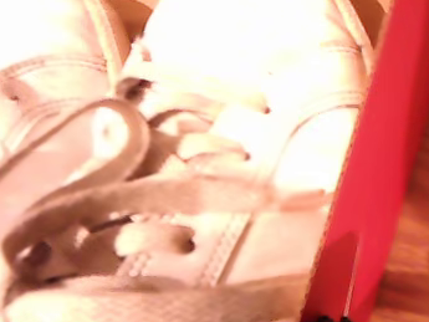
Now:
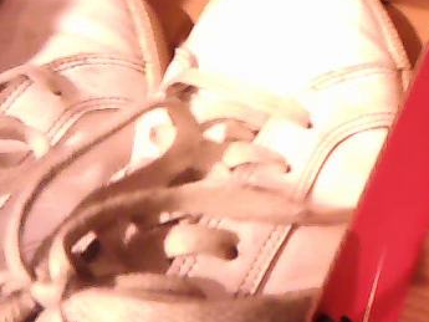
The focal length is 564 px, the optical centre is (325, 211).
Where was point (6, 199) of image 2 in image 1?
out of view
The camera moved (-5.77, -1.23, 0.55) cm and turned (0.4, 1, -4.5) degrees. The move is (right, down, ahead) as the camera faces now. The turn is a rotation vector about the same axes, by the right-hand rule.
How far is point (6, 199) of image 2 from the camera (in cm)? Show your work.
Same point in image 1: out of view, so can't triangulate
Depth ≈ 19.2 cm
